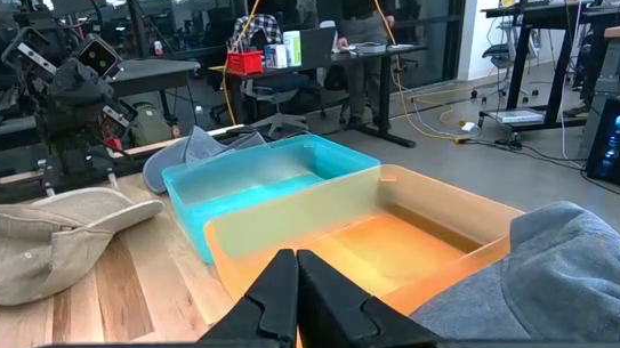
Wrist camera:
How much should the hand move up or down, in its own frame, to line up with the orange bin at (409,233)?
139 mm down
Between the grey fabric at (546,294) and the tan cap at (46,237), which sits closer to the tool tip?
The grey fabric
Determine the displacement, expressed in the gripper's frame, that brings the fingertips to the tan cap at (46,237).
266 mm to the left; 136 mm down; 289 mm forward
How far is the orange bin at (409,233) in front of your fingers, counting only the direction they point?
Approximately 308 mm
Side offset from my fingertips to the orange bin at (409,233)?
163 mm to the right
